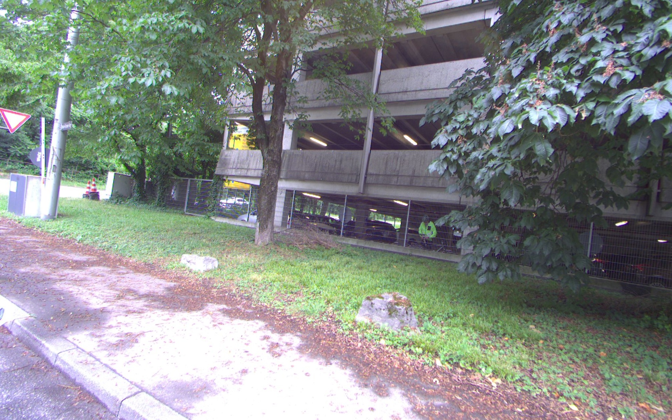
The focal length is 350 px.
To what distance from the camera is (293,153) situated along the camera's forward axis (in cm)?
1445

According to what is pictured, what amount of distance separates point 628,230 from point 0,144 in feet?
152

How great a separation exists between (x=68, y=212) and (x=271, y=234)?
28.5ft

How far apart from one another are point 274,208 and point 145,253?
3087 mm

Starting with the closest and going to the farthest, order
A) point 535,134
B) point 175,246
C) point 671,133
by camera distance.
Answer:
1. point 671,133
2. point 535,134
3. point 175,246

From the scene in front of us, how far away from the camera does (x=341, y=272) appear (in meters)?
6.86

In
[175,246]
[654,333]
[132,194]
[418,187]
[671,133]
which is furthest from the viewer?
[132,194]

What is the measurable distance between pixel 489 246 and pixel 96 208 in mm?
15740

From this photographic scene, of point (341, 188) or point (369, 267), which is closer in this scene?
point (369, 267)

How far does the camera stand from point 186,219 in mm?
14610

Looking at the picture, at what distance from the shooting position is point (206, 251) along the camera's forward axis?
794 centimetres

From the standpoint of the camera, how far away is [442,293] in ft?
19.5

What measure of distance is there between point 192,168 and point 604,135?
23681 millimetres

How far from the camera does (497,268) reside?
4.86 metres

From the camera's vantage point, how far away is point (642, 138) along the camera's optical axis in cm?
234

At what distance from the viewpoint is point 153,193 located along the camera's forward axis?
2161 centimetres

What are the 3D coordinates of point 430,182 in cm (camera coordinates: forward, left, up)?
(1124, -303, 116)

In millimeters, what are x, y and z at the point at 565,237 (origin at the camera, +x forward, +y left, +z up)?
(4388, -2896, -226)

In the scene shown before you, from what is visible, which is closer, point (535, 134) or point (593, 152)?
point (535, 134)

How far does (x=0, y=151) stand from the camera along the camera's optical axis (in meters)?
31.2

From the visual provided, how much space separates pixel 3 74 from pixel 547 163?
17.8 metres

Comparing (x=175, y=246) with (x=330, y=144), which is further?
(x=330, y=144)

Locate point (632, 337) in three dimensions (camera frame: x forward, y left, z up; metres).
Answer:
(4.63, -3.95, -1.52)
